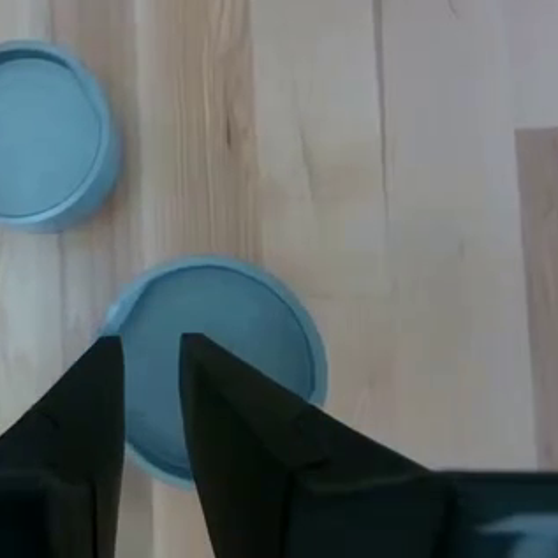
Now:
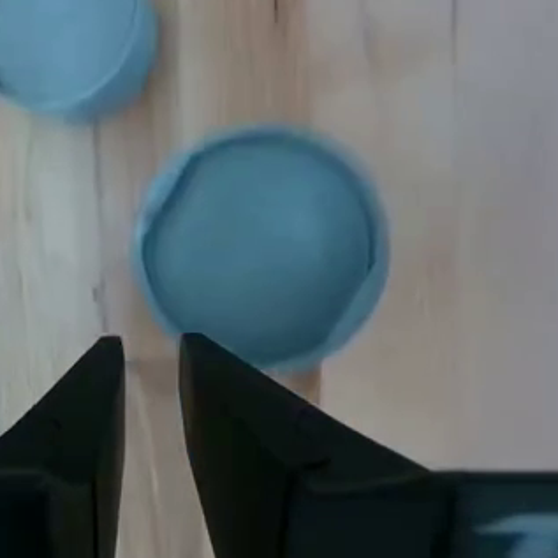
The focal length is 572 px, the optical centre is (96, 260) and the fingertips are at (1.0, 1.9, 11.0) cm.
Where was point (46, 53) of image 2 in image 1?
[16, 174]
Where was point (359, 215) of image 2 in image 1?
[301, 341]
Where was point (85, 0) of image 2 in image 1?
[54, 129]
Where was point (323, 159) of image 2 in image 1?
[267, 287]
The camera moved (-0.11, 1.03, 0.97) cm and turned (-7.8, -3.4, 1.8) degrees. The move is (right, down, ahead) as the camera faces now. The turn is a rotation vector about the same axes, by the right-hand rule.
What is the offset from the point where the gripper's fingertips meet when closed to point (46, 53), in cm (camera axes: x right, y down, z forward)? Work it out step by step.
Match in image 1: (16, 174)
Lens distortion: small
With the camera's turn undone = (16, 174) rotated by (7.8, 3.4, -1.8) degrees = (45, 95)
Parallax in y = 95 - 53 = 42 px
Pixels from centre = 95 - 260 = -165 px
Depth = (focal length * move down - pixels from centre * move ahead) / parallax = (572 * 1.03 - (-165) * 0.97) / 42 = (589.16 - (-160.05)) / 42 = 749.21 / 42 = 17.8 cm
Right of the camera = (x - centre x) * depth / focal length = (46 - 96) * 17.8 / 572 = -1.6 cm
Down from the camera = (y - centre y) * depth / focal length = (53 - 260) * 17.8 / 572 = -6.4 cm
Offset = (right, down, depth) - fingertips = (-1.6, -6.4, 17.8) - (1.0, 1.9, 11.0) = (-2.6, -8.3, 6.8) cm
Between the fingers? no
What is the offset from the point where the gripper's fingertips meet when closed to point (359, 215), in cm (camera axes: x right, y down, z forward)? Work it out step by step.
Match in image 1: (301, 341)
Lens distortion: small
With the camera's turn undone = (301, 341) rotated by (7.8, 3.4, -1.8) degrees = (339, 256)
Parallax in y = 256 - 215 = 41 px
Pixels from centre = 256 - 260 = -4 px
Depth = (focal length * move down - pixels from centre * move ahead) / parallax = (572 * 1.03 - (-4) * 0.97) / 41 = (589.16 - (-3.88)) / 41 = 593.04 / 41 = 14.5 cm
Right of the camera = (x - centre x) * depth / focal length = (359 - 96) * 14.5 / 572 = 6.7 cm
Down from the camera = (y - centre y) * depth / focal length = (215 - 260) * 14.5 / 572 = -1.1 cm
Offset = (right, down, depth) - fingertips = (6.7, -1.1, 14.5) - (1.0, 1.9, 11.0) = (5.7, -3.0, 3.5) cm
Between the fingers? no
